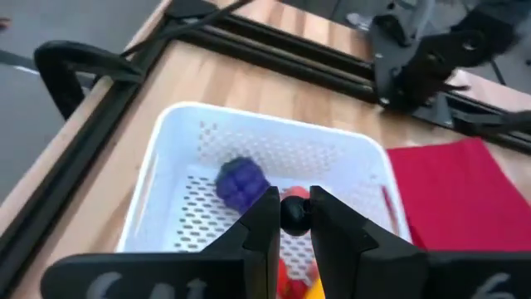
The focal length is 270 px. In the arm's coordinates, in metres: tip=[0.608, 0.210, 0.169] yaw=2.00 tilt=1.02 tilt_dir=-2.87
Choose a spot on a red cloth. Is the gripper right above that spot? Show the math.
Red cloth: at (467, 208)
Going straight down, the gripper lands at: (293, 199)
Error right in the image ≈ 0.284 m
Error up in the image ≈ 0.095 m, ignoring height (the point only appears below the landing spot because of the viewpoint)
Image right, in the arm's axes = (cos(yaw), sin(yaw)) = (cos(2.00), sin(2.00)) = (-0.416, 0.909)
Image up, in the arm's axes = (-sin(yaw), cos(yaw)) = (-0.909, -0.416)
Move = error right × image right + error up × image up = 0.284 × (-0.416, 0.909) + 0.095 × (-0.909, -0.416) = (-0.204, 0.219) m
Target = tip + move = (0.608, 0.210) + (-0.204, 0.219) = (0.404, 0.429) m
Distance to move = √((-0.204)² + 0.219²) = 0.299 m
Lined up (within 0.02 m)? 0.299 ≥ 0.02, so no
